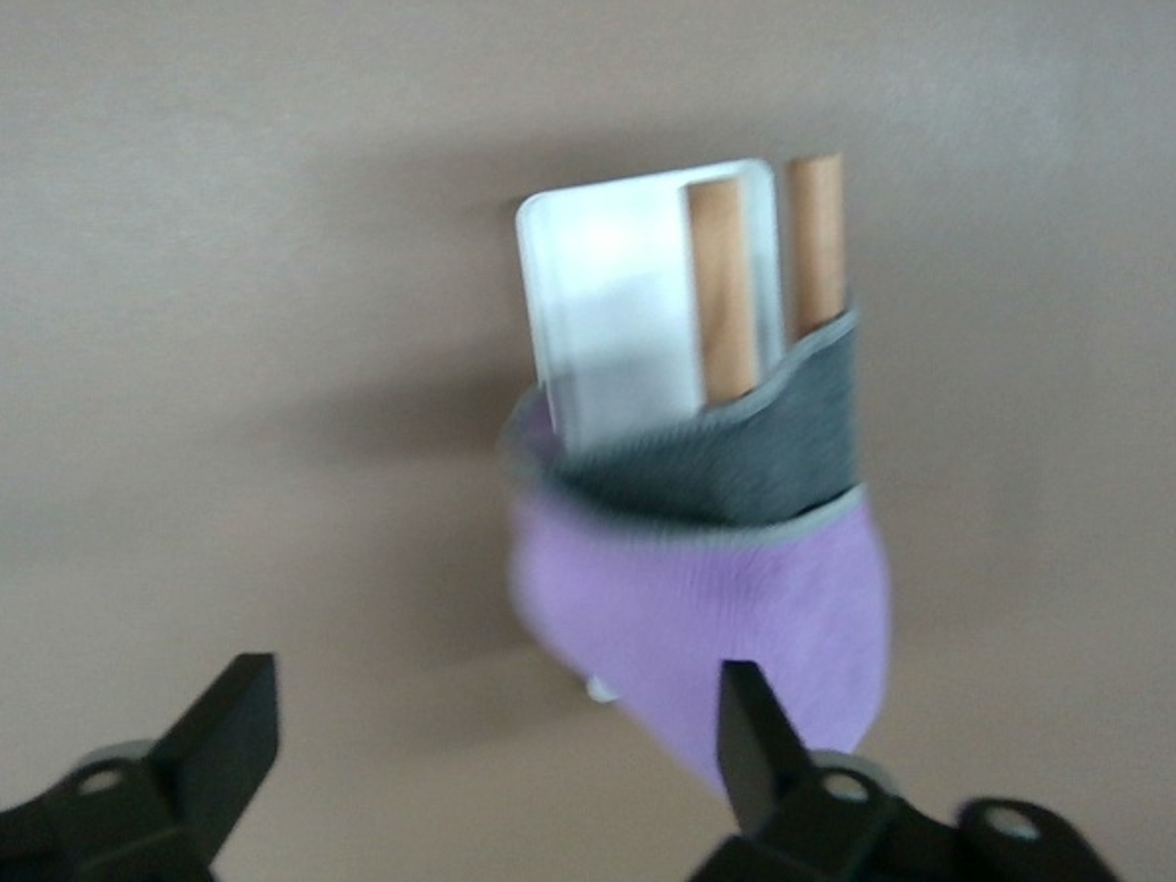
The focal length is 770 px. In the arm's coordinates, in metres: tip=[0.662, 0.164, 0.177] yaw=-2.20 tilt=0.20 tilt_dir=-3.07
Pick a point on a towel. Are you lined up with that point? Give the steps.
Towel: at (740, 606)
Spot straight below the gripper: (471, 460)
Error right in the image ~ 0.071 m
Error up in the image ~ -0.006 m
Image right, in the arm's axes = (cos(yaw), sin(yaw)) = (cos(-2.20), sin(-2.20)) = (-0.589, -0.808)
Image up, in the arm's axes = (-sin(yaw), cos(yaw)) = (0.808, -0.589)
Move = error right * image right + error up * image up = 0.071 * (-0.589, -0.808) + (-0.006) * (0.808, -0.589) = (-0.047, -0.054) m
Target = tip + move = (0.662, 0.164) + (-0.047, -0.054) = (0.615, 0.110) m
Length of the move = sqrt((-0.047)**2 + (-0.054)**2) = 0.072 m
Lined up (within 0.02 m)? 0.072 >= 0.02, so no
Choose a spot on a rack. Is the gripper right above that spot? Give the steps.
Rack: at (611, 309)
Spot straight below the gripper: (471, 460)
Error right in the image ~ 0.062 m
Error up in the image ~ 0.065 m
Image right, in the arm's axes = (cos(yaw), sin(yaw)) = (cos(-2.20), sin(-2.20)) = (-0.589, -0.808)
Image up, in the arm's axes = (-sin(yaw), cos(yaw)) = (0.808, -0.589)
Move = error right * image right + error up * image up = 0.062 * (-0.589, -0.808) + 0.065 * (0.808, -0.589) = (0.016, -0.088) m
Target = tip + move = (0.662, 0.164) + (0.016, -0.088) = (0.678, 0.076) m
Length of the move = sqrt(0.016**2 + (-0.088)**2) = 0.089 m
Lined up (within 0.02 m)? 0.089 >= 0.02, so no
